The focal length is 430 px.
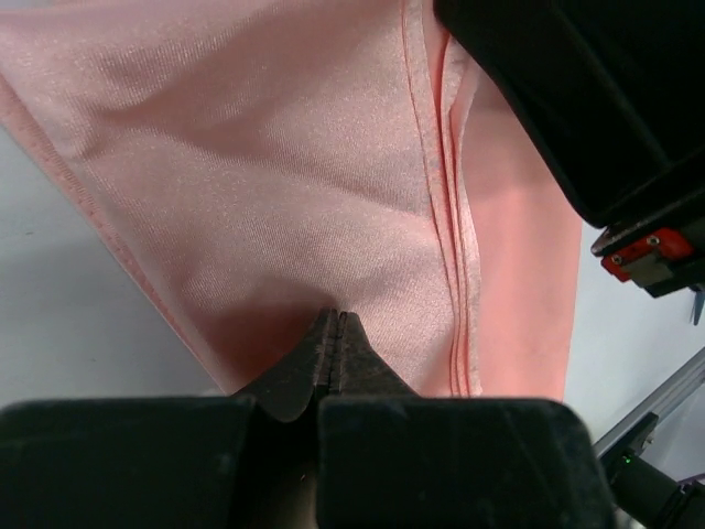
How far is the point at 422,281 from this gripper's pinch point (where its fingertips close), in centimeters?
3.7

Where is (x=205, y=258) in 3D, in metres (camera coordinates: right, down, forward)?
(-0.041, -0.003, 0.117)

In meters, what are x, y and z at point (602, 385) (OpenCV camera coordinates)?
(0.223, 0.103, 0.386)

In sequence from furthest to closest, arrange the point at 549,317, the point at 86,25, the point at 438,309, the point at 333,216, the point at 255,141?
1. the point at 549,317
2. the point at 438,309
3. the point at 333,216
4. the point at 255,141
5. the point at 86,25

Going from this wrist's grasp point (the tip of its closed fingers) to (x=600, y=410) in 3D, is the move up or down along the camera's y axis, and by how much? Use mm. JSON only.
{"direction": "down", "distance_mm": 121}

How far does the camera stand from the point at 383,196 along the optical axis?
0.144 m

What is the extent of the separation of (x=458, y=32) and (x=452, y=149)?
3.7 centimetres

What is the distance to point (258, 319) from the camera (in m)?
0.133

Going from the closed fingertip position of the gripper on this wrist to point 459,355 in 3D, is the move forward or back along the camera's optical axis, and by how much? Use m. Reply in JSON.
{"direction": "forward", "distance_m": 0.047}

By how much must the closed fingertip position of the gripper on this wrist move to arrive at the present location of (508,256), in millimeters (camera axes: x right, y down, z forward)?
(74, -23, 43)

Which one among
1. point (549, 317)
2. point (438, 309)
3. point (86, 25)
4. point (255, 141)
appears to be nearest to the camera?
point (86, 25)

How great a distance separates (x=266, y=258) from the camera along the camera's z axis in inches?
5.01

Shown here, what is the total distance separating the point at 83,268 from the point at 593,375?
381 mm

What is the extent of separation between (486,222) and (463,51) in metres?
0.066

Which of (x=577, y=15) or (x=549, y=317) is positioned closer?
(x=577, y=15)

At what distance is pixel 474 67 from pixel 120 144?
0.111m

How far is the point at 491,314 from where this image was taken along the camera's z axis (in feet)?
0.666

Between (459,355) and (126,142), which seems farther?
(459,355)

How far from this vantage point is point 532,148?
175mm

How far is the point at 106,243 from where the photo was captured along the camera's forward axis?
3.98 inches

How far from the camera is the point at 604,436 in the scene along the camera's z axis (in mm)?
468

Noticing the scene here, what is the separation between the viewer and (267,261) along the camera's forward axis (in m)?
0.128

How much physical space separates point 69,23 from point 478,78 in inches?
4.53

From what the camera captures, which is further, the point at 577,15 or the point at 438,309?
the point at 438,309

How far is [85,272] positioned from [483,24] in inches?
4.78

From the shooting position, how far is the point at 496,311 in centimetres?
20.3

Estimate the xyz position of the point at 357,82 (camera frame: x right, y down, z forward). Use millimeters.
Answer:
(1, -54, 124)
